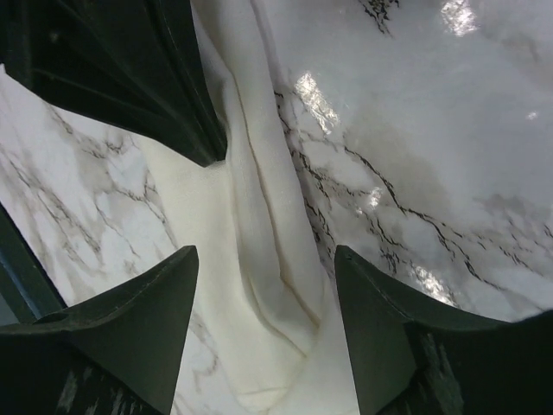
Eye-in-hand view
The napkin near 269,286 is located 2.1 cm from the end effector's fingertips.
